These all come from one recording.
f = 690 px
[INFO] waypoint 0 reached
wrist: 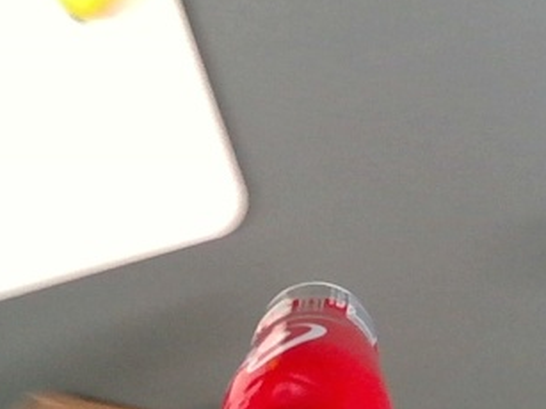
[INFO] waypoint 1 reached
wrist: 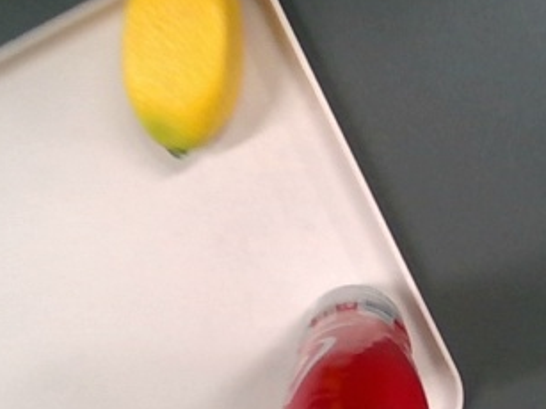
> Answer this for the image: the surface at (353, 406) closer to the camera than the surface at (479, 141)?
yes
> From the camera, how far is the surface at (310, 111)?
about 33.5 cm
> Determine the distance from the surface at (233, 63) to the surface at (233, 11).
about 2.2 cm
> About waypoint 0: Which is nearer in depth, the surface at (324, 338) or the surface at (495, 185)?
the surface at (324, 338)
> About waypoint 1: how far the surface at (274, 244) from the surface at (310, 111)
about 6.8 cm
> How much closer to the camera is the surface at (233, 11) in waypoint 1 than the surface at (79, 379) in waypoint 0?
31.6 cm
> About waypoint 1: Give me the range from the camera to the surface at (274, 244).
about 34.1 cm
